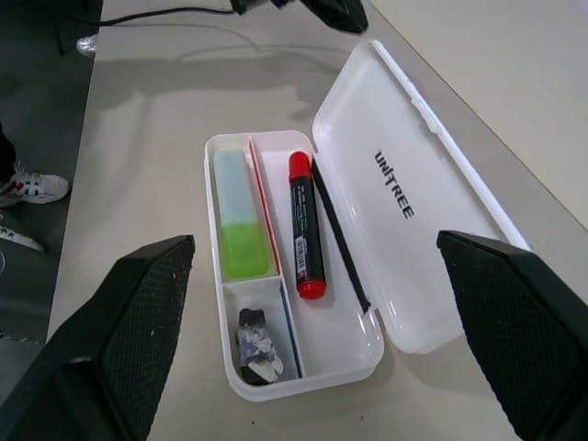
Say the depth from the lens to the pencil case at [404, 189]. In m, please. Approx. 0.211 m
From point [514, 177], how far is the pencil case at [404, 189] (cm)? Approx. 18.1 cm
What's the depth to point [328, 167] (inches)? Approx. 11.1 in
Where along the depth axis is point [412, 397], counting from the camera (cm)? Approx. 20.0 cm
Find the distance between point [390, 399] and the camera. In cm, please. Approx. 19.9 cm
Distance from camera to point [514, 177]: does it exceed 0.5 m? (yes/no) No
